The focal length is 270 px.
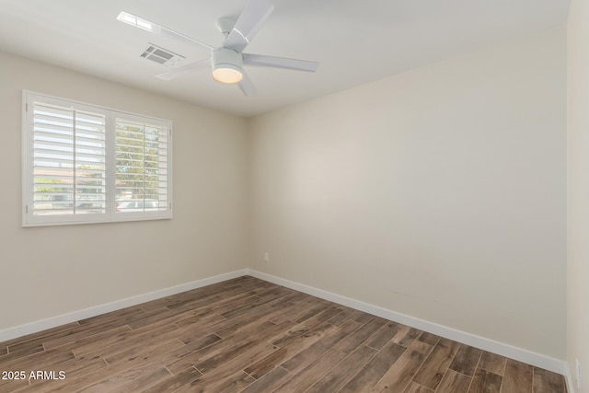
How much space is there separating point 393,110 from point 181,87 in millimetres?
2450

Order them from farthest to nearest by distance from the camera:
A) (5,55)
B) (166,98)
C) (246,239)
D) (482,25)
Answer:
(246,239) → (166,98) → (5,55) → (482,25)

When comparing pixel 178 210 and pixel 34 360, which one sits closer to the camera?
pixel 34 360

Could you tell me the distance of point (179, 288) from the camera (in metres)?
3.72

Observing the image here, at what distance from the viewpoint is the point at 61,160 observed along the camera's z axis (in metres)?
2.73

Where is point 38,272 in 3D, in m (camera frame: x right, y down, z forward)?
(-2.48, 0.74, 2.65)

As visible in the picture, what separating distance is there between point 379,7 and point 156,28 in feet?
4.78

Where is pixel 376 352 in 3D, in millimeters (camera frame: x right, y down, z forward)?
(702, 1333, 2338)

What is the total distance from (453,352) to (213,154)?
3.68m

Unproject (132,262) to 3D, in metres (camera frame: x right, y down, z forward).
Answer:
(-1.94, 0.80, 3.30)

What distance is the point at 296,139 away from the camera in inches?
152

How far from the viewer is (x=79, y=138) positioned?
284 centimetres

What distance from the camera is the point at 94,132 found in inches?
116

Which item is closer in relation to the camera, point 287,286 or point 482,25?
point 482,25

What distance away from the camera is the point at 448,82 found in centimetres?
256

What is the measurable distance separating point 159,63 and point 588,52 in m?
3.10

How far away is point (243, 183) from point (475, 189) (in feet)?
10.6

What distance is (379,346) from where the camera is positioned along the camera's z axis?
8.00ft

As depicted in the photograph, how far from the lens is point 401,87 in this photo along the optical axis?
2.86 metres

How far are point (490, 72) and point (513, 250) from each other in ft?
4.97

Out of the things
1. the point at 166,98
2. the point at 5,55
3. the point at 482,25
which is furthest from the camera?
the point at 166,98

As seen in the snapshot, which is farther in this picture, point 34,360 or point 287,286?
point 287,286

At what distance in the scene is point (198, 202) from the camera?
3938 mm
